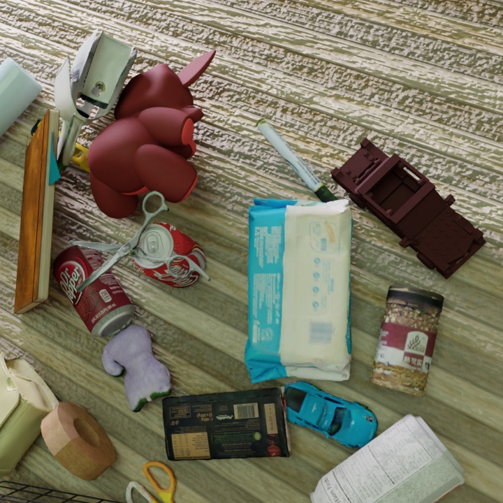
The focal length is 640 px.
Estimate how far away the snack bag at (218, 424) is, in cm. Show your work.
Opposite edges: (164, 432), (287, 421)
Physical size ~ 13.9 cm
Size in the image = sqrt((287 - 164)**2 + (432 - 421)**2) = 123 px
Distance from the camera = focal length * physical size / size in the image = 640 * 13.9 / 123 = 72.3 cm
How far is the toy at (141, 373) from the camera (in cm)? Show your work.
Opposite edges: (120, 331), (157, 398)
Physical size ~ 9.3 cm
Size in the image = sqrt((157 - 120)**2 + (398 - 331)**2) = 77 px
Distance from the camera = focal length * physical size / size in the image = 640 * 9.3 / 77 = 77.3 cm
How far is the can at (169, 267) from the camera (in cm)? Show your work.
Opposite edges: (137, 246), (209, 277)
Physical size ~ 9.3 cm
Size in the image = sqrt((209 - 137)**2 + (277 - 246)**2) = 78 px
Distance from the camera = focal length * physical size / size in the image = 640 * 9.3 / 78 = 76.3 cm
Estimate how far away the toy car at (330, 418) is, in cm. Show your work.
Opposite edges: (284, 395), (375, 434)
Physical size ~ 10.6 cm
Size in the image = sqrt((375 - 284)**2 + (434 - 395)**2) = 99 px
Distance from the camera = focal length * physical size / size in the image = 640 * 10.6 / 99 = 68.5 cm
